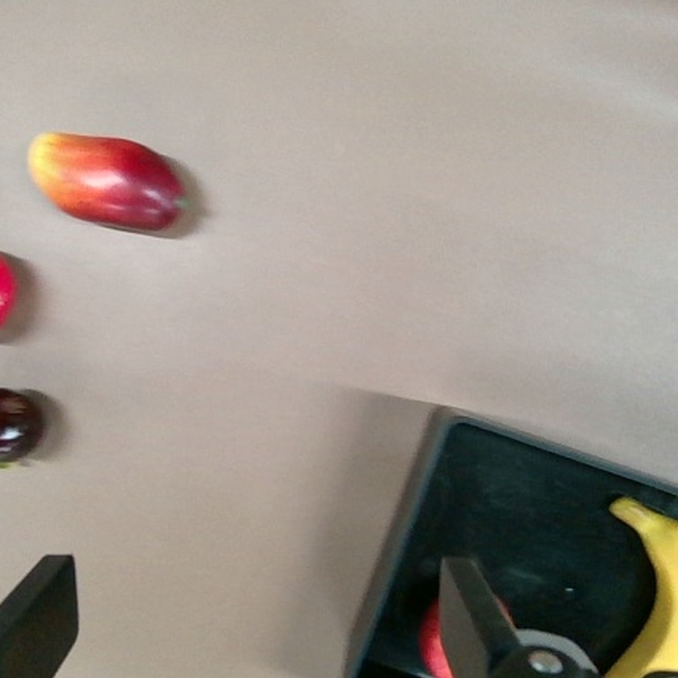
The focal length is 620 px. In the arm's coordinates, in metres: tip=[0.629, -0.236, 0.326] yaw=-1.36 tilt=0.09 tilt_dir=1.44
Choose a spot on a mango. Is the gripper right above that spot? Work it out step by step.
Mango: pixel (106, 181)
Where the gripper would land: (321, 408)
Error right in the image ≈ -0.147 m
Error up in the image ≈ 0.175 m
Image right, in the arm's axes = (cos(yaw), sin(yaw)) = (cos(-1.36), sin(-1.36)) = (0.209, -0.978)
Image up, in the arm's axes = (-sin(yaw), cos(yaw)) = (0.978, 0.209)
Move = error right × image right + error up × image up = -0.147 × (0.209, -0.978) + 0.175 × (0.978, 0.209) = (0.140, 0.180) m
Target = tip + move = (0.629, -0.236) + (0.140, 0.180) = (0.769, -0.056) m
Length of the move = √(0.140² + 0.180²) = 0.228 m
Lined up (within 0.02 m)? 0.228 ≥ 0.02, so no
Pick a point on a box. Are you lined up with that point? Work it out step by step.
Box: pixel (410, 573)
Where the gripper would land: (321, 408)
Error right in the image ≈ 0.071 m
Error up in the image ≈ -0.137 m
Image right, in the arm's axes = (cos(yaw), sin(yaw)) = (cos(-1.36), sin(-1.36)) = (0.209, -0.978)
Image up, in the arm's axes = (-sin(yaw), cos(yaw)) = (0.978, 0.209)
Move = error right × image right + error up × image up = 0.071 × (0.209, -0.978) + (-0.137) × (0.978, 0.209) = (-0.119, -0.098) m
Target = tip + move = (0.629, -0.236) + (-0.119, -0.098) = (0.510, -0.334) m
Length of the move = √((-0.119)² + (-0.098)²) = 0.154 m
Lined up (within 0.02 m)? 0.154 ≥ 0.02, so no
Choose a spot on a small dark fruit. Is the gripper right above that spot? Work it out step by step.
Small dark fruit: pixel (2, 425)
Where the gripper would land: (321, 408)
Error right in the image ≈ -0.243 m
Error up in the image ≈ -0.004 m
Image right, in the arm's axes = (cos(yaw), sin(yaw)) = (cos(-1.36), sin(-1.36)) = (0.209, -0.978)
Image up, in the arm's axes = (-sin(yaw), cos(yaw)) = (0.978, 0.209)
Move = error right × image right + error up × image up = -0.243 × (0.209, -0.978) + (-0.004) × (0.978, 0.209) = (-0.055, 0.237) m
Target = tip + move = (0.629, -0.236) + (-0.055, 0.237) = (0.574, 0.001) m
Length of the move = √((-0.055)² + 0.237²) = 0.243 m
Lined up (within 0.02 m)? 0.243 ≥ 0.02, so no
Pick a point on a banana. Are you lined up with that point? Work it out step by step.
Banana: pixel (674, 597)
Where the gripper would land: (321, 408)
Error right in the image ≈ 0.259 m
Error up in the image ≈ -0.138 m
Image right, in the arm's axes = (cos(yaw), sin(yaw)) = (cos(-1.36), sin(-1.36)) = (0.209, -0.978)
Image up, in the arm's axes = (-sin(yaw), cos(yaw)) = (0.978, 0.209)
Move = error right × image right + error up × image up = 0.259 × (0.209, -0.978) + (-0.138) × (0.978, 0.209) = (-0.081, -0.282) m
Target = tip + move = (0.629, -0.236) + (-0.081, -0.282) = (0.548, -0.518) m
Length of the move = √((-0.081)² + (-0.282)²) = 0.293 m
Lined up (within 0.02 m)? 0.293 ≥ 0.02, so no
